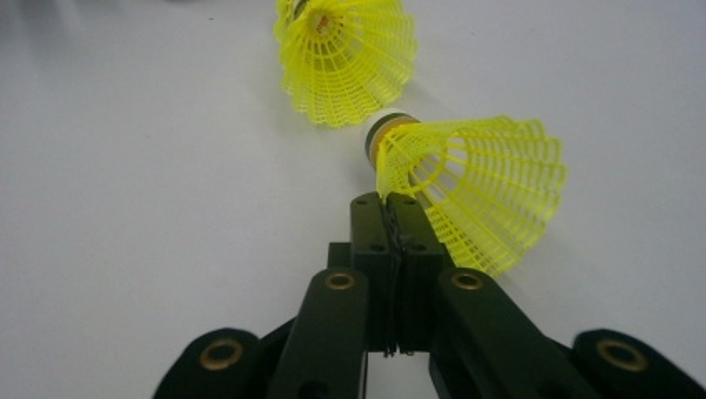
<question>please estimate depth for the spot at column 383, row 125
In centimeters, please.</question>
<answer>Approximately 15.4cm.</answer>
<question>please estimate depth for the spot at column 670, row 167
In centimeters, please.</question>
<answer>Approximately 16.6cm.</answer>
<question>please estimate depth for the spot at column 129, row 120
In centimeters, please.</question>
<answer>Approximately 18.9cm.</answer>
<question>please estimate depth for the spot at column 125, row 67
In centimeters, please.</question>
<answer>Approximately 21.4cm.</answer>
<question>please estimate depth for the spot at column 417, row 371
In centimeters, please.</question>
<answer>Approximately 12.0cm.</answer>
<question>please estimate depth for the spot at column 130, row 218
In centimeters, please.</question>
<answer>Approximately 15.5cm.</answer>
